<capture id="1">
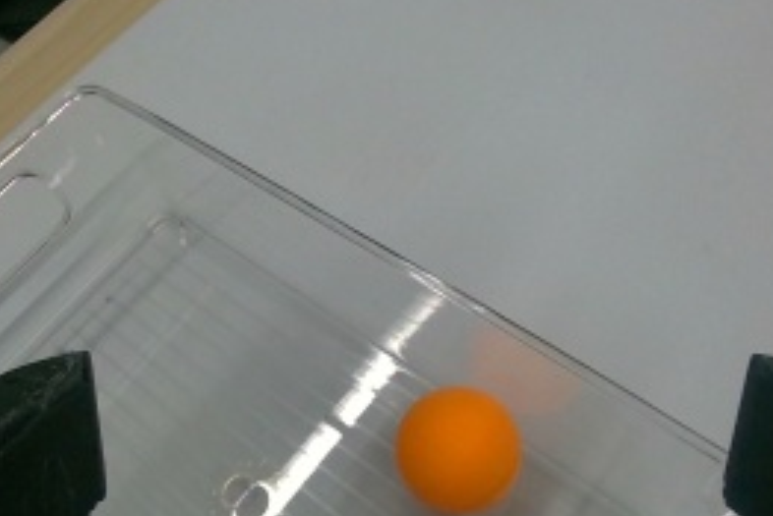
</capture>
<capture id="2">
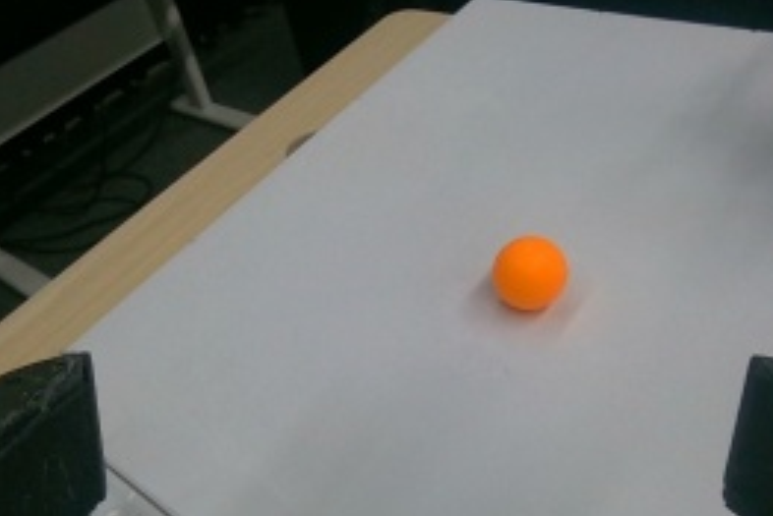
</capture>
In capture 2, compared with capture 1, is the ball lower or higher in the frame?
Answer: Higher
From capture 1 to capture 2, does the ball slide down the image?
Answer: No
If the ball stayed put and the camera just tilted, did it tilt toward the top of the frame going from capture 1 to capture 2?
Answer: No
